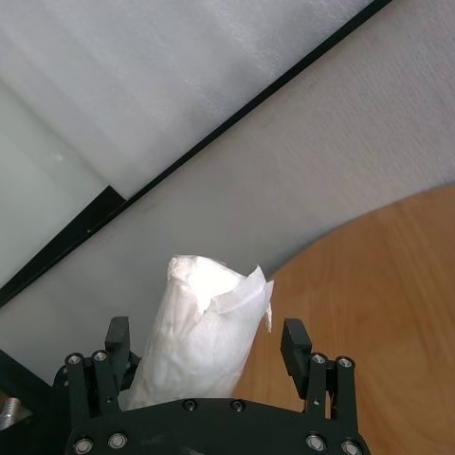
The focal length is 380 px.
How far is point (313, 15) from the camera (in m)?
0.406
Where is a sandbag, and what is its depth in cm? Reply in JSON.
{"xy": [200, 332], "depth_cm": 14.7}
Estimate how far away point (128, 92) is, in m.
0.569
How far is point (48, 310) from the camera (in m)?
1.395
